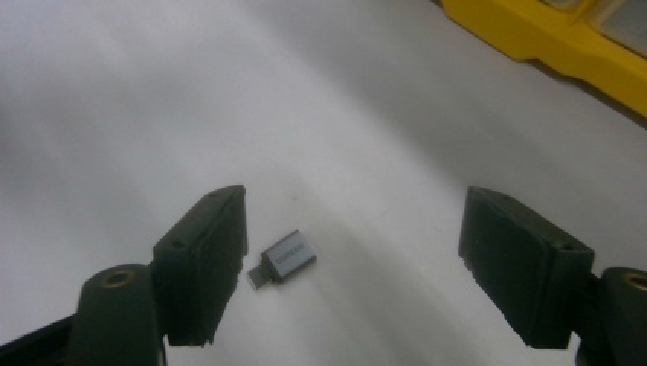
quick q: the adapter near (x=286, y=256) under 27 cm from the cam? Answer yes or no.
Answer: yes
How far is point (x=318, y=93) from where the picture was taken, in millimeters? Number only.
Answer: 173
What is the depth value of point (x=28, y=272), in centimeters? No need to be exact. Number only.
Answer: 14
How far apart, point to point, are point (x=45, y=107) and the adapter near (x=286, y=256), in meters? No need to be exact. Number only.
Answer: 0.15
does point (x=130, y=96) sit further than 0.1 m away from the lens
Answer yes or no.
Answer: yes
